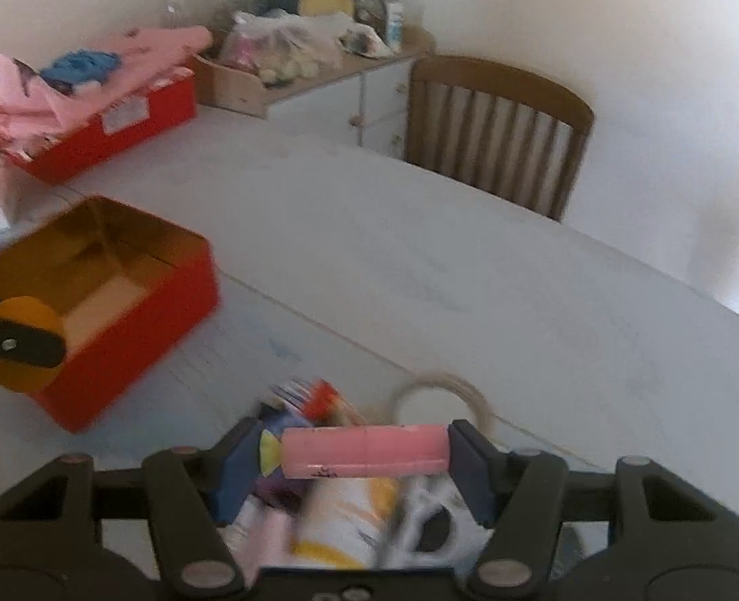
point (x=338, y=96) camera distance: 36 inches.
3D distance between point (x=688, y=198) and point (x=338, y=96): 32 inches.
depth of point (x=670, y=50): 33 inches.
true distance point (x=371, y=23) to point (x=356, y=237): 31 inches.
